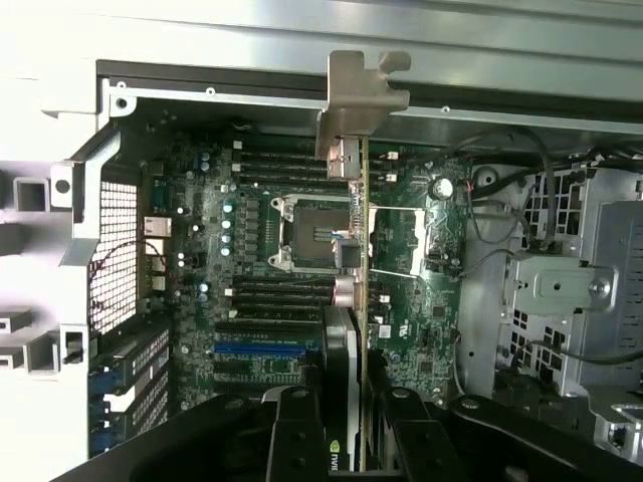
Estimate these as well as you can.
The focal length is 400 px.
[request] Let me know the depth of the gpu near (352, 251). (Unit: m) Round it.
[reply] 0.15 metres
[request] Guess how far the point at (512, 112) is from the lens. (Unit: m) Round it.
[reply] 0.24 metres
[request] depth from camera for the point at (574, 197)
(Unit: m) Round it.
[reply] 0.34 metres
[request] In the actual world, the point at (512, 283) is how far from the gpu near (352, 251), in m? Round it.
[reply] 0.23 metres
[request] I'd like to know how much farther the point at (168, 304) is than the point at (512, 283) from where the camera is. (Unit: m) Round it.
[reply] 0.06 metres
